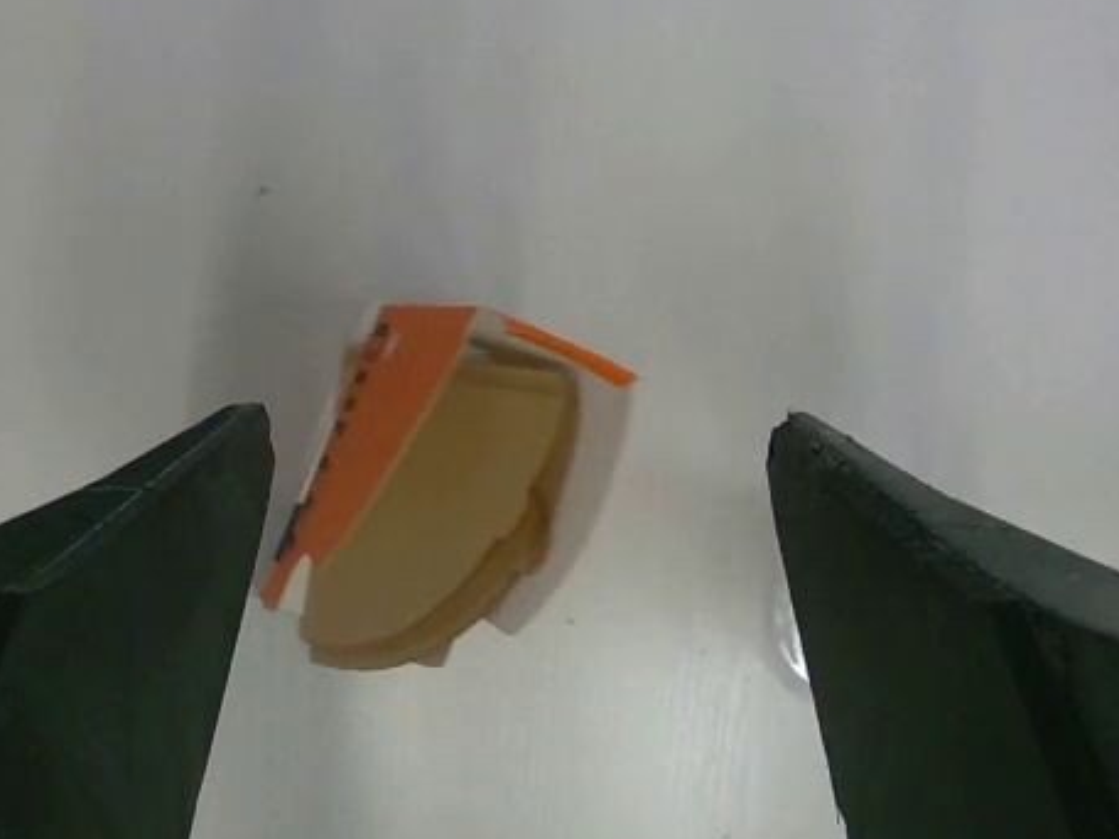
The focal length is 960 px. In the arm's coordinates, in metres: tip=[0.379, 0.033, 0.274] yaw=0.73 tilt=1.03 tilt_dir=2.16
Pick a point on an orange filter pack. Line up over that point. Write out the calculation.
Orange filter pack: at (438, 484)
Going straight down, the gripper lands at: (419, 444)
Gap right in the image: about 0.015 m
Gap up in the image: about -0.013 m
Image right, in the arm's axes = (cos(yaw), sin(yaw)) = (cos(0.73), sin(0.73)) = (0.745, 0.667)
Image up, in the arm's axes = (-sin(yaw), cos(yaw)) = (-0.667, 0.745)
Move = gap right * image right + gap up * image up = 0.015 * (0.745, 0.667) + (-0.013) * (-0.667, 0.745) = (0.020, 0.000) m
Goal = tip + move = (0.379, 0.033) + (0.020, 0.000) = (0.399, 0.033) m
Distance to move = sqrt(0.020^2 + 0.000^2) = 0.02000 m
Already lined up (within 0.02 m)? 0.02000 >= 0.02, so no
